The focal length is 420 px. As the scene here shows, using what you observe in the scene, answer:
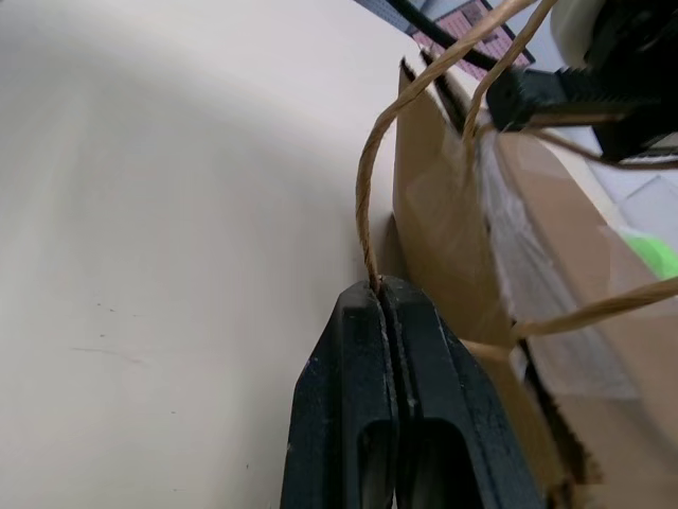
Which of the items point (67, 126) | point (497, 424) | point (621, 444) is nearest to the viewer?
point (497, 424)

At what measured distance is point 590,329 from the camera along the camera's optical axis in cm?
11.8

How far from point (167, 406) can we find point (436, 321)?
0.344 ft

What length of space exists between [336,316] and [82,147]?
165mm

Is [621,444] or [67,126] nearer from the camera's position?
[621,444]

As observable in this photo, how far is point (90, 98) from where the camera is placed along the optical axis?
20.4 centimetres

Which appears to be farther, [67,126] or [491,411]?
[67,126]

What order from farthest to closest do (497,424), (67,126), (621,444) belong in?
1. (67,126)
2. (621,444)
3. (497,424)

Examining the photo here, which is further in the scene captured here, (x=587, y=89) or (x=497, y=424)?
(x=587, y=89)

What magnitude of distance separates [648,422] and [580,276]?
0.044 meters

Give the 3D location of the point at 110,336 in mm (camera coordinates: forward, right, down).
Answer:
(141, -76, 28)

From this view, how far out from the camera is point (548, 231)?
0.450 ft

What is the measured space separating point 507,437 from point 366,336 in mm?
25

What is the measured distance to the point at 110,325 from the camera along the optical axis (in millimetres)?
143

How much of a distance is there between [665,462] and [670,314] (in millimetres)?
52

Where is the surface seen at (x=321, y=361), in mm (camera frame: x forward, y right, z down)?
(70, -2, 18)

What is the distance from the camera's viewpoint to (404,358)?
0.210 feet

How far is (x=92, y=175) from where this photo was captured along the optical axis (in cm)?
17.7

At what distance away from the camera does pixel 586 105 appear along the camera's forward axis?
0.421ft

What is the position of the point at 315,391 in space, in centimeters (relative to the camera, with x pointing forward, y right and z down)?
(6.4, -0.3, 2.1)

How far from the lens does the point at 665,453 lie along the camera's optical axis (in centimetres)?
10.1

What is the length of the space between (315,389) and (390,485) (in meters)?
0.018

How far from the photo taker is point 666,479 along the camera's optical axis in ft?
0.320
